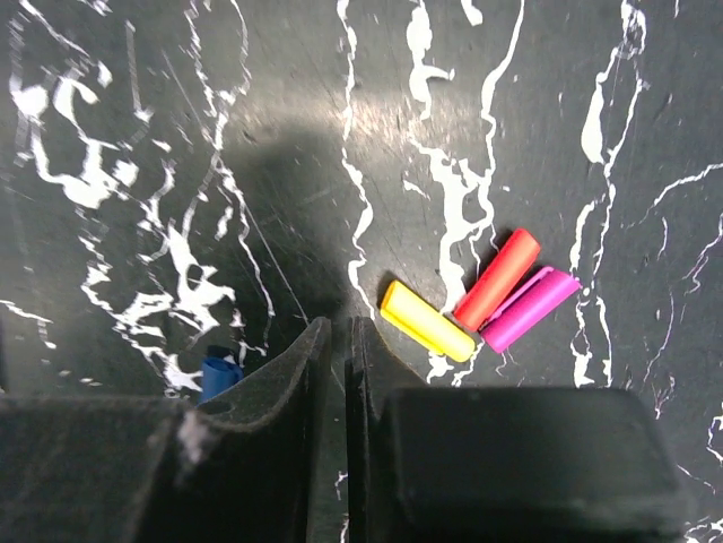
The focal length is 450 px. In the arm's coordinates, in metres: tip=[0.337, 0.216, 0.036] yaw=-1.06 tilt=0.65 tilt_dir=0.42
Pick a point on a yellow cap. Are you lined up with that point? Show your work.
Yellow cap: pixel (404, 310)
Where the gripper would land if lowered straight down: (335, 306)
Error right in the image ≈ 0.025 m
Error up in the image ≈ 0.001 m
Image right, in the arm's axes = (cos(yaw), sin(yaw)) = (cos(-1.06), sin(-1.06)) = (0.489, -0.872)
Image up, in the arm's axes = (-sin(yaw), cos(yaw)) = (0.872, 0.489)
Move = error right × image right + error up × image up = 0.025 × (0.489, -0.872) + 0.001 × (0.872, 0.489) = (0.013, -0.021) m
Goal = tip + move = (0.337, 0.216) + (0.013, -0.021) = (0.350, 0.195) m
Length of the move = √(0.013² + (-0.021)²) = 0.025 m
Lined up (within 0.02 m)? 0.025 ≥ 0.02, so no
